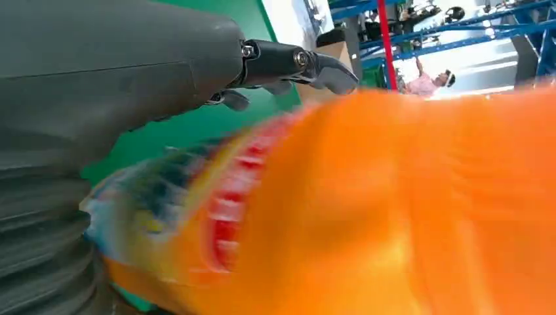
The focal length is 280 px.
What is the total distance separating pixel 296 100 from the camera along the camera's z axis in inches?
30.50

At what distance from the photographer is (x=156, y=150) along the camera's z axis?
1.246ft

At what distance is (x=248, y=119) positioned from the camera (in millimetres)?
574
